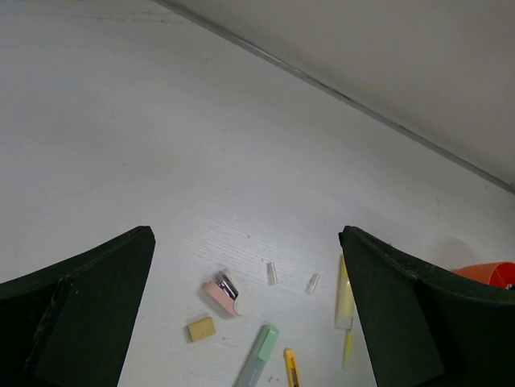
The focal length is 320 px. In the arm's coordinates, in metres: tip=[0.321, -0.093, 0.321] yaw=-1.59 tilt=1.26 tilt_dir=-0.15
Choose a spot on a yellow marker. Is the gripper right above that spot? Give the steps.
Yellow marker: pixel (292, 371)
Going straight down, the gripper lands at: (169, 283)
Error right in the image ≈ 0.179 m
Error up in the image ≈ -0.118 m
Image right, in the arm's axes = (cos(yaw), sin(yaw)) = (cos(-1.59), sin(-1.59)) = (-0.019, -1.000)
Image up, in the arm's axes = (-sin(yaw), cos(yaw)) = (1.000, -0.019)
Move = error right × image right + error up × image up = 0.179 × (-0.019, -1.000) + (-0.118) × (1.000, -0.019) = (-0.121, -0.177) m
Goal = tip + move = (0.321, -0.093) + (-0.121, -0.177) = (0.200, -0.270) m
Distance to move = √((-0.121)² + (-0.177)²) = 0.214 m
Lined up (within 0.02 m)? 0.214 ≥ 0.02, so no
